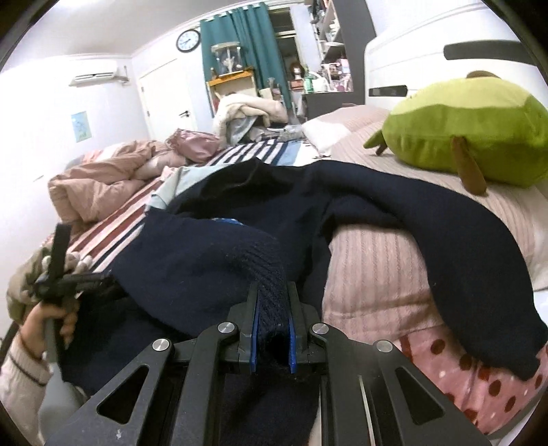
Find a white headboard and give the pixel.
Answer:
(428,62)

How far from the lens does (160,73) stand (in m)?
2.304

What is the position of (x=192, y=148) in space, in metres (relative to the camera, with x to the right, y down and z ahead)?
(-0.406, -0.453, 1.012)

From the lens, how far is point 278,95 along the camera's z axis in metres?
2.305

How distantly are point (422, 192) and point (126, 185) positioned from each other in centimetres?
106.6

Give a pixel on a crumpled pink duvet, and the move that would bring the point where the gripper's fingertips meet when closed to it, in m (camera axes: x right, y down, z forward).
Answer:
(103,182), offset (-0.742, -0.267, 0.581)

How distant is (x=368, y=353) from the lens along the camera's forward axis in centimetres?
6.3

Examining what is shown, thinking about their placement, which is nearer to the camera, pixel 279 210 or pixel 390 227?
pixel 390 227

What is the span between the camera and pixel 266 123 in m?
1.718

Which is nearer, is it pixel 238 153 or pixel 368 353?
pixel 368 353

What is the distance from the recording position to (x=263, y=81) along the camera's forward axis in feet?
7.356

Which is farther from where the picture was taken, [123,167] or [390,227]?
[123,167]

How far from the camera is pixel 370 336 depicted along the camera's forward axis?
169mm

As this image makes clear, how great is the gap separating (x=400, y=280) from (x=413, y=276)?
0.014 meters

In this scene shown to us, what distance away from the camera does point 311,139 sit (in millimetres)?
904

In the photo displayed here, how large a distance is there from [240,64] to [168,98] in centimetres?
131.7

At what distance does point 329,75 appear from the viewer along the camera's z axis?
1.596 metres

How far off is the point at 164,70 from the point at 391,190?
3720 millimetres

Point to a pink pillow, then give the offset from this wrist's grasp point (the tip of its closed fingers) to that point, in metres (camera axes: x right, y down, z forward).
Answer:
(370, 274), offset (0.098, 0.004, 0.058)

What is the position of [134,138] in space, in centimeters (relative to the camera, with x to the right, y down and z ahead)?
(-212.8, -151.0, 260.1)

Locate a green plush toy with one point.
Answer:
(473, 130)

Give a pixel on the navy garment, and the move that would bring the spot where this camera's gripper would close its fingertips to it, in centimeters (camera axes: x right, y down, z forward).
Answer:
(428, 220), offset (14.5, -4.9, 2.3)
